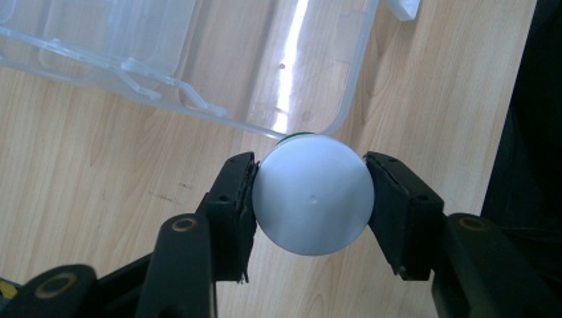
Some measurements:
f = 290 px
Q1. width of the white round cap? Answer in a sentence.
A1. My estimate is 3.8 cm.

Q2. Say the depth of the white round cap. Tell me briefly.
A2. Estimated at 9.0 cm.

